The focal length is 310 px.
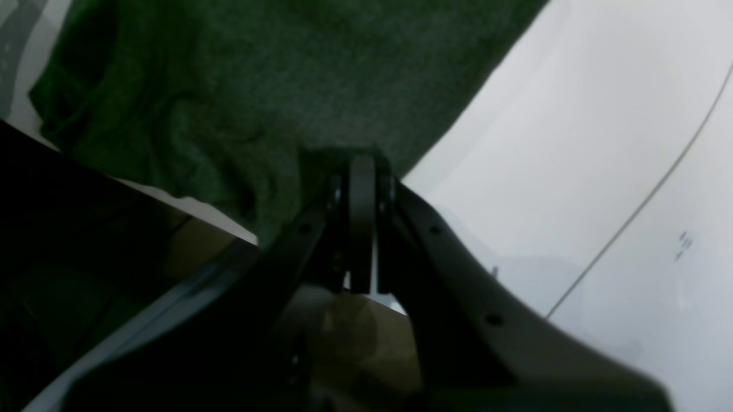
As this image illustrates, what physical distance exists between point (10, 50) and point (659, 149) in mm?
376

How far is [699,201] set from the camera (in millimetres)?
166

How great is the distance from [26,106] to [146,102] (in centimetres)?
12.3

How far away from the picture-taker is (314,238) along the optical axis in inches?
3.12

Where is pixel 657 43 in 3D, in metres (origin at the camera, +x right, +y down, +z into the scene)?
(0.136, -0.076, 0.145)

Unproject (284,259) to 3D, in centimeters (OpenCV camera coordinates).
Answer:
(-1.9, 1.2, 7.2)

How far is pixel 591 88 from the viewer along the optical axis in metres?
0.15

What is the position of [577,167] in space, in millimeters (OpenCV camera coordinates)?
(113, -21, 167)

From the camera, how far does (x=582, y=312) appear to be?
7.67 inches

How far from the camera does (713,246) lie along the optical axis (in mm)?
173

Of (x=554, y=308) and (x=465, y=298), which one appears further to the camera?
(x=554, y=308)

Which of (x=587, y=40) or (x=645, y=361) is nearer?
(x=587, y=40)

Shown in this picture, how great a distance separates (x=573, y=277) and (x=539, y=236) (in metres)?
0.04

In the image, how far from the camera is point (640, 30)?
14.4 centimetres

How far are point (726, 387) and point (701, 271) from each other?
99 millimetres

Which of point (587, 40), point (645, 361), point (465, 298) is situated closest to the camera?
point (465, 298)

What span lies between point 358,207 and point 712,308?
237 millimetres

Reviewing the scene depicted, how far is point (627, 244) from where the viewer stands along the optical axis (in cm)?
17.8

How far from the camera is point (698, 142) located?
157 millimetres

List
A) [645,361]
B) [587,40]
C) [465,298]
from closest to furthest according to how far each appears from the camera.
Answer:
[465,298], [587,40], [645,361]

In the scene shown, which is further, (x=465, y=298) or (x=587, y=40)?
(x=587, y=40)

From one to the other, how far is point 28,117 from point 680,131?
37.8 cm

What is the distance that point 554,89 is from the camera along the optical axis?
0.16 m
